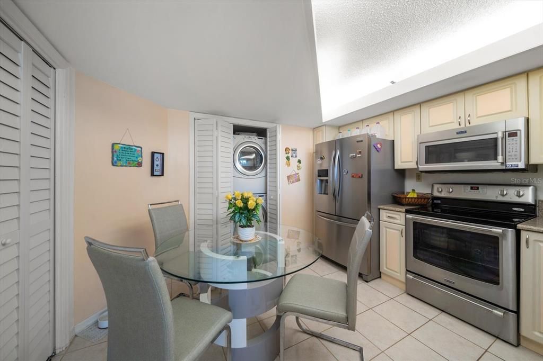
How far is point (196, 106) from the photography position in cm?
234

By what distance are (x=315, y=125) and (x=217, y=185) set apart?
190 cm

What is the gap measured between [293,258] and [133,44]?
1.77 metres

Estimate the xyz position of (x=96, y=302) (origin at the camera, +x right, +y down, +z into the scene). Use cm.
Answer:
(-151, 106, 165)

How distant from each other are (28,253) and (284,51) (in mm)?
2011

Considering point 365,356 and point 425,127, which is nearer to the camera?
point 365,356

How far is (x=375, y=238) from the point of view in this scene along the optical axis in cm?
235

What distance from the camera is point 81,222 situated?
1530mm

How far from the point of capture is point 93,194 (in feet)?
5.28

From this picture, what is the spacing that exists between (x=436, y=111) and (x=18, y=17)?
3.31 m

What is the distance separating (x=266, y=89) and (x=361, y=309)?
2.33m

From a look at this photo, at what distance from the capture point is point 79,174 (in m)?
1.52

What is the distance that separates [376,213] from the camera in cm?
235

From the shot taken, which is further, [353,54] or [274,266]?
[353,54]

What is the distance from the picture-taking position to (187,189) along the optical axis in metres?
2.51

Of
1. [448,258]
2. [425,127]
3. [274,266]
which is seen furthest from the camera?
[425,127]

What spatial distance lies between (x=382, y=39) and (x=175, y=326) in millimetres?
2511

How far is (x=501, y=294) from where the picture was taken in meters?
1.45

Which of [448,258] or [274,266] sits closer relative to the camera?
[274,266]

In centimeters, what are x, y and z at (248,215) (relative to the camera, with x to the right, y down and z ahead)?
(-19, 28, 154)

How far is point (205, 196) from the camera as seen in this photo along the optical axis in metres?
2.55

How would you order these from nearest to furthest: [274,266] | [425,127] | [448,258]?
[274,266], [448,258], [425,127]

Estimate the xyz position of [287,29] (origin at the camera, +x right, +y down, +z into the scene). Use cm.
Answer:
(9, -90, 114)
